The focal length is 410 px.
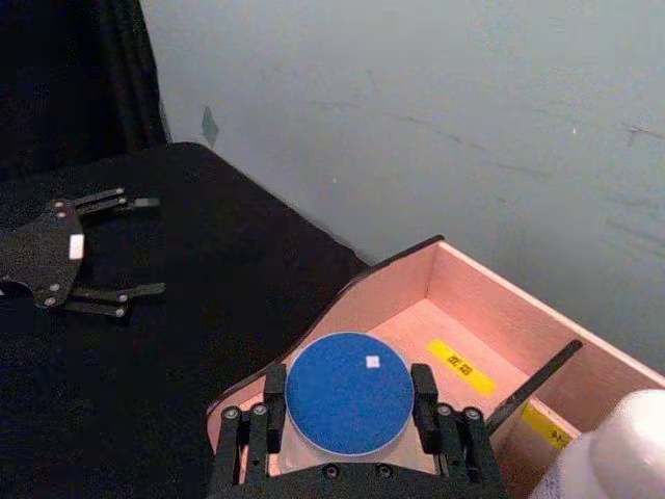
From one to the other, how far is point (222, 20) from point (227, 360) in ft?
1.473

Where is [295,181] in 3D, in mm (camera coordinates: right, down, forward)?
(-47, -94, 565)

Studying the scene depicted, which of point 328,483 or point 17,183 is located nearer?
point 328,483

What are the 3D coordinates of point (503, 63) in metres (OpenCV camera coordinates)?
(0.121, -0.130, 0.284)

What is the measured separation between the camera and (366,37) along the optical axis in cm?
37.1

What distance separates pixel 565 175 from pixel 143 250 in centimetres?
45.4

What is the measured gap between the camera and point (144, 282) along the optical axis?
1.494ft

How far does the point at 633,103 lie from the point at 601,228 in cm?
8.2

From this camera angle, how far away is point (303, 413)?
5.70 inches

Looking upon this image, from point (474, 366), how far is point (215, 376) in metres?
0.219

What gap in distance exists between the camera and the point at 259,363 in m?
0.374

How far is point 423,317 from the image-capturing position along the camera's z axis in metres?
0.305

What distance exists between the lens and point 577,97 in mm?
257

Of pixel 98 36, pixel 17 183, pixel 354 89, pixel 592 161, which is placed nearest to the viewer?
pixel 592 161

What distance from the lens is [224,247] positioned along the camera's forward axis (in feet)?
1.674

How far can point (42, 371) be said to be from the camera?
1.180 feet

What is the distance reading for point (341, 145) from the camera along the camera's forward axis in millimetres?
458

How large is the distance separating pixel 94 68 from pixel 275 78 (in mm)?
465

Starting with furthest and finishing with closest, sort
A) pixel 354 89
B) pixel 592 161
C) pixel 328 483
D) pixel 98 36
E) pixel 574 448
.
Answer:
pixel 98 36 > pixel 354 89 > pixel 592 161 > pixel 574 448 > pixel 328 483

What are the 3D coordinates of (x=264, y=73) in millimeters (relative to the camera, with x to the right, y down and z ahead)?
(-84, -225, 520)

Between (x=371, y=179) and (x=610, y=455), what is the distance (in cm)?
34.6

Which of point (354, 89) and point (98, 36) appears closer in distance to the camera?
point (354, 89)

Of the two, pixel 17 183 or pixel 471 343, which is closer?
pixel 471 343
